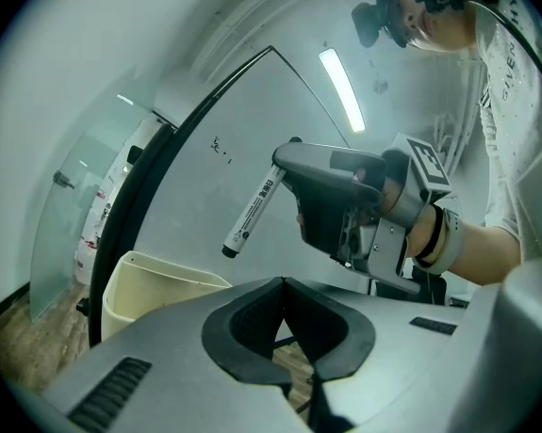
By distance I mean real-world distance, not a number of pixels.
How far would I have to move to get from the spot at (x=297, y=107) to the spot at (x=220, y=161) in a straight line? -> ~15.5 inches
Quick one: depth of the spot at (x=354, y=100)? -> Somewhere near 52.6 inches.
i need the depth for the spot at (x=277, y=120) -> Somewhere near 13.5 inches.
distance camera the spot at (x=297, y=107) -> I'd estimate 16.6 inches.
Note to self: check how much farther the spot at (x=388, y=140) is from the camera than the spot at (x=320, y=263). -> Depth difference is 59.3 inches.
